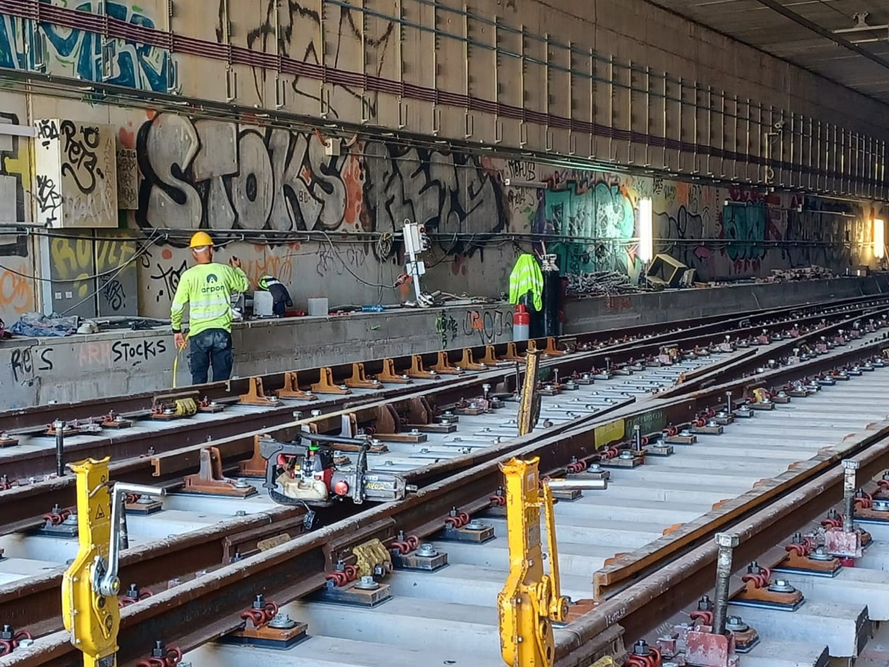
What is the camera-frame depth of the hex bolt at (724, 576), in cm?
481.2
